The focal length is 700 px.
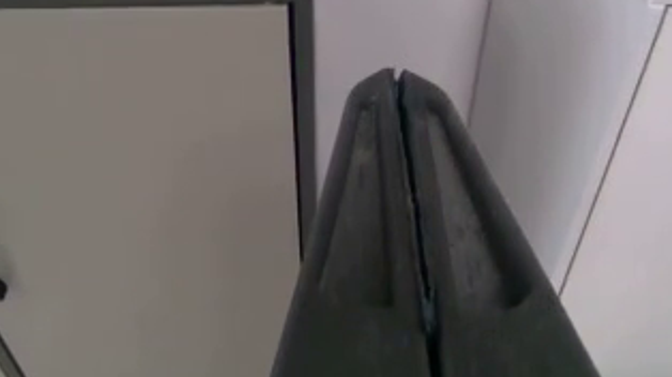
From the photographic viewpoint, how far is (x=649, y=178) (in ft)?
1.299

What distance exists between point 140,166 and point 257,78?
9.0 centimetres

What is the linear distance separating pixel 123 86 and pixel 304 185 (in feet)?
0.369

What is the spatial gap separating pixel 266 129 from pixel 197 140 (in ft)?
0.119

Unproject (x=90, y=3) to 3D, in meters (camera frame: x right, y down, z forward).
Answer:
(-0.108, -0.081, 0.304)

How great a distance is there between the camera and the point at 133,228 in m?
0.413

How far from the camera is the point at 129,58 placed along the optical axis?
32.3 cm

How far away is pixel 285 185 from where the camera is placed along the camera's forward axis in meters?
0.384

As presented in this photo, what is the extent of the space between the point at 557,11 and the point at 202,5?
24.0 centimetres

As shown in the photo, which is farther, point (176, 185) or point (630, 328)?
point (630, 328)

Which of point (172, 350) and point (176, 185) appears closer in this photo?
point (176, 185)

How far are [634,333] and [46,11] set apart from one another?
0.447 m

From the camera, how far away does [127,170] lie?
376mm

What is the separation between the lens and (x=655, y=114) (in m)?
0.360

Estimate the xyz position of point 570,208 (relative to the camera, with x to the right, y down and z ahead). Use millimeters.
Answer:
(143, 12, 434)

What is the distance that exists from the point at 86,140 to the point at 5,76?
0.050m

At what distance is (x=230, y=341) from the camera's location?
0.506m

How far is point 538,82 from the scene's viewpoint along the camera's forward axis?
0.482 m

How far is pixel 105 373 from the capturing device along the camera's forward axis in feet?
1.773

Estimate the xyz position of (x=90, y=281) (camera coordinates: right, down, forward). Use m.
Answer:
(-0.155, 0.058, 0.452)
